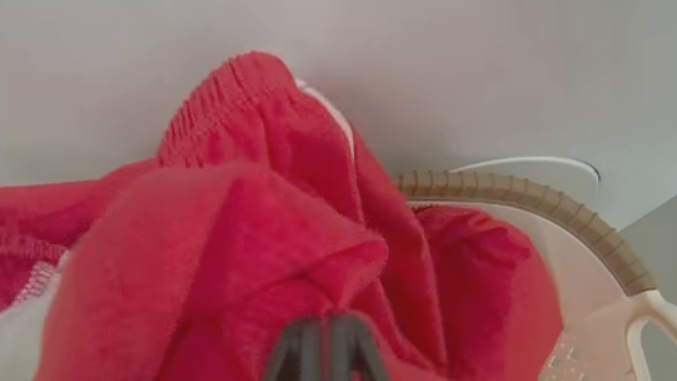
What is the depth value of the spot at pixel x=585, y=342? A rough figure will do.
Roughly 10in.

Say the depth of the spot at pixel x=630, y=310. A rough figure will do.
Maybe 9in.

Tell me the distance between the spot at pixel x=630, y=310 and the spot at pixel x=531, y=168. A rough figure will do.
Around 3in.

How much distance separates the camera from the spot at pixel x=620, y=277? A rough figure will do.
9in, roughly.

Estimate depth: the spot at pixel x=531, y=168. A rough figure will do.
It's roughly 12in from the lens.

